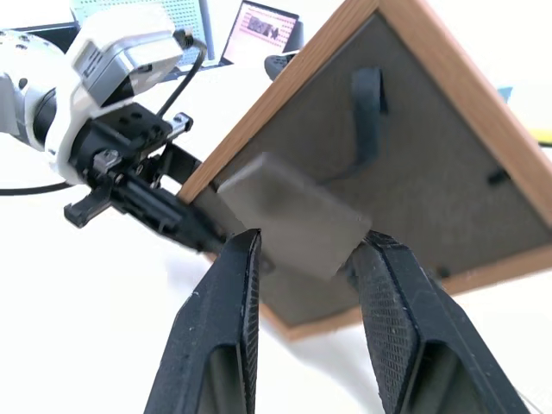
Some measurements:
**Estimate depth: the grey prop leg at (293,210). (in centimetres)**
10.5 cm

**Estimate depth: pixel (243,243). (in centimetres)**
8.3 cm

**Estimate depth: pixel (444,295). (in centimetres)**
6.5 cm

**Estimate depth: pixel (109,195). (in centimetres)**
18.5 cm

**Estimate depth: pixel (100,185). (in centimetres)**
18.4 cm

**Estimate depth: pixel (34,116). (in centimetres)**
19.1 cm

